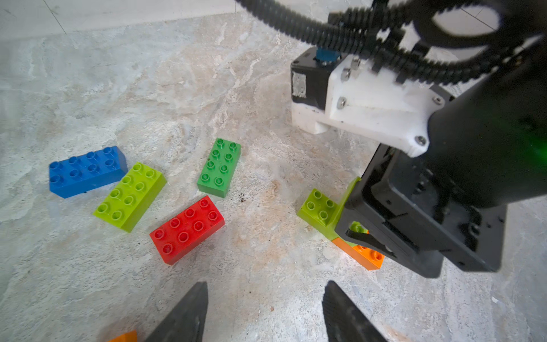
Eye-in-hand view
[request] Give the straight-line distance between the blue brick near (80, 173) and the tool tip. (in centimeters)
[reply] 22.0
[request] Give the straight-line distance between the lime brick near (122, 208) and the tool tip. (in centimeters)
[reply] 16.6
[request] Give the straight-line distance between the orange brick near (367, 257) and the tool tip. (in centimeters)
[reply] 13.8
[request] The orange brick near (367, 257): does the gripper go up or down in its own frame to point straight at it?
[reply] down
